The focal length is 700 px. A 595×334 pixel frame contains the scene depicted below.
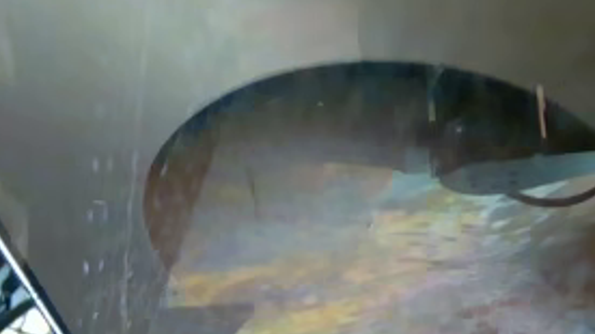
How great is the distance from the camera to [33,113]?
2.76 inches

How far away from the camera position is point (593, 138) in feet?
0.201

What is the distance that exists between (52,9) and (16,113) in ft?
0.040

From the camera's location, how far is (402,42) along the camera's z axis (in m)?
0.059

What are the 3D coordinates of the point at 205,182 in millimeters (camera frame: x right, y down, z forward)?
(-9, 1, 71)

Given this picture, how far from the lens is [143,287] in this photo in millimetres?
81

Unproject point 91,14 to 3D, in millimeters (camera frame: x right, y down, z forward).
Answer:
(-18, -13, 63)

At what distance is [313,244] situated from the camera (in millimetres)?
74

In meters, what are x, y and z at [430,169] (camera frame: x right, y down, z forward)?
(0.013, 0.000, 0.066)

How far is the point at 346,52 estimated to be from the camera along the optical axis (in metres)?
0.061

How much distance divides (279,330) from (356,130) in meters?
0.028

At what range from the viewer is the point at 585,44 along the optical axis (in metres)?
0.056

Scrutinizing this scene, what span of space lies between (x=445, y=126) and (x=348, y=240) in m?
0.017

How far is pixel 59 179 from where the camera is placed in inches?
2.92

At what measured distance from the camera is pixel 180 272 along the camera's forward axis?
0.079m

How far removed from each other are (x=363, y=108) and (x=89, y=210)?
3.1 cm

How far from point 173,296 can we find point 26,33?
0.106 feet
